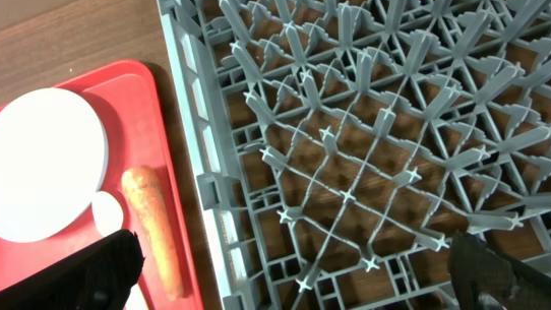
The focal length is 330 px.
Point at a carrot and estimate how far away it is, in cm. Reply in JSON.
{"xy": [140, 182], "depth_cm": 34.6}
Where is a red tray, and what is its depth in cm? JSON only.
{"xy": [116, 87], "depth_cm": 41.9}
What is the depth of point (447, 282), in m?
0.30
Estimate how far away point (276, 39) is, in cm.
37.0
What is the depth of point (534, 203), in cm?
28.8
